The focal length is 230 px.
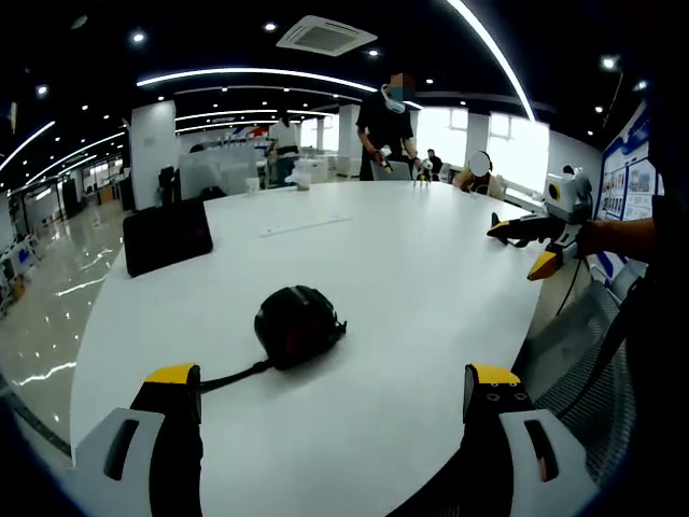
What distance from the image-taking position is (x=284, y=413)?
0.19 meters

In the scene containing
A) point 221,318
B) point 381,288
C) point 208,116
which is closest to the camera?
point 221,318

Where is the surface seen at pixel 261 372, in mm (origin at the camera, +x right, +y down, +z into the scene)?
(-91, 126, 230)

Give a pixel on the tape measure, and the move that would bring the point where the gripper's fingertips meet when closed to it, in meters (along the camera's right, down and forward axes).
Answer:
[298, 326], offset (-0.043, 0.002, 0.094)

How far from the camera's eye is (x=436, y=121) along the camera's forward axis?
493.5 cm

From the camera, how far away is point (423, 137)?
5461 mm

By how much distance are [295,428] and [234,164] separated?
1.24m

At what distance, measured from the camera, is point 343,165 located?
5.86 m

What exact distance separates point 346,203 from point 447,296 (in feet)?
2.11

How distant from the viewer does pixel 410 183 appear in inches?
62.97

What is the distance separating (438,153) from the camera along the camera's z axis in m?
5.29

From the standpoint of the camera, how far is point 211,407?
0.18 metres

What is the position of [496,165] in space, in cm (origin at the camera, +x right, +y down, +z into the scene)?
(368.0, -229.0, 402.2)

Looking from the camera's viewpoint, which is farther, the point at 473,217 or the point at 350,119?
the point at 350,119

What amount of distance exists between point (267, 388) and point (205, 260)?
356 millimetres

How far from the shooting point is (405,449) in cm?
15.6

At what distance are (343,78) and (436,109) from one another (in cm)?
281.1

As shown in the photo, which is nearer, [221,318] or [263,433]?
[263,433]
